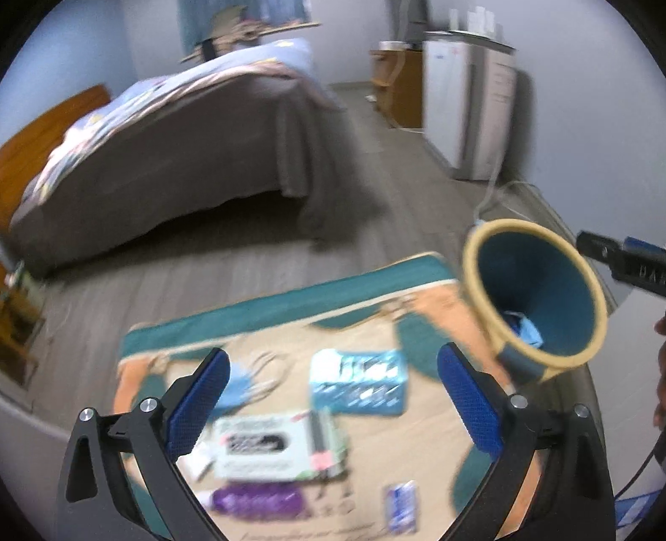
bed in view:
Y.
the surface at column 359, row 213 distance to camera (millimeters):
820
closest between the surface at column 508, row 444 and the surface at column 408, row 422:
surface at column 508, row 444
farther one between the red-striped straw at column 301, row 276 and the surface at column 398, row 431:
Not in this picture.
